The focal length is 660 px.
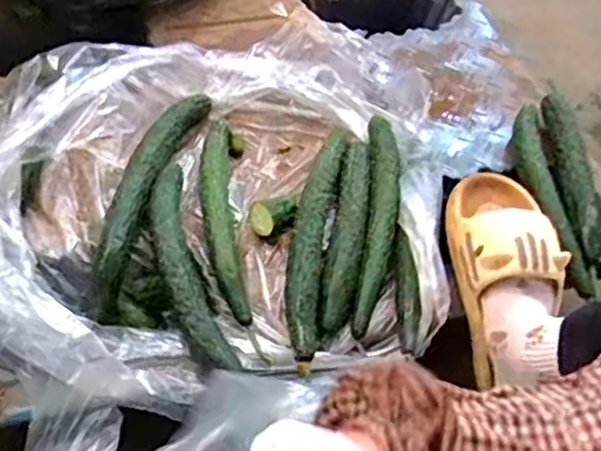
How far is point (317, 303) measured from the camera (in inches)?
25.90

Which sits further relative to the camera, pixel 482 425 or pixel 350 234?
pixel 350 234

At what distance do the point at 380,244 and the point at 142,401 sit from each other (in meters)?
0.280

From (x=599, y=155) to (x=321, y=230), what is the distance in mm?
601

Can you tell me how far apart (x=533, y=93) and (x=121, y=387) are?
0.672 m

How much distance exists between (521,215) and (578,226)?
9.8cm

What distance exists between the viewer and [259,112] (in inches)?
33.10

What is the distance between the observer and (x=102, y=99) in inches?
28.20

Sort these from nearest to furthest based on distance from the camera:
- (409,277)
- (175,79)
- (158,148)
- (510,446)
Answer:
(510,446) < (409,277) < (158,148) < (175,79)

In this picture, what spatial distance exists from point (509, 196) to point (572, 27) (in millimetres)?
691

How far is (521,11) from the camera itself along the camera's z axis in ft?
4.156

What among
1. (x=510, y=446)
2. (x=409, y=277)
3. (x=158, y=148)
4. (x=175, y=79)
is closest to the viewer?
(x=510, y=446)

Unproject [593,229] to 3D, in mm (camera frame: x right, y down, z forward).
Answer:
(330, 5, 744)

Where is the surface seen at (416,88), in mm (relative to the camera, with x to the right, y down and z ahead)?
(135, -159, 772)

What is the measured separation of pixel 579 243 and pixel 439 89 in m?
0.296

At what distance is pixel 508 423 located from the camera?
11.73 inches

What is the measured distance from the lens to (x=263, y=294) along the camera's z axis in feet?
2.227

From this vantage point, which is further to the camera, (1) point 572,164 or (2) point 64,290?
(1) point 572,164

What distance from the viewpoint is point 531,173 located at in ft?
2.585

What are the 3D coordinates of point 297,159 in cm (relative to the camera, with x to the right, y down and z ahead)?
(-0.4, -8.0, 79.7)

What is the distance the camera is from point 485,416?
11.71 inches

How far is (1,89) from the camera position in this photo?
773 millimetres

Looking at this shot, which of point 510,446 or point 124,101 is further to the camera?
point 124,101
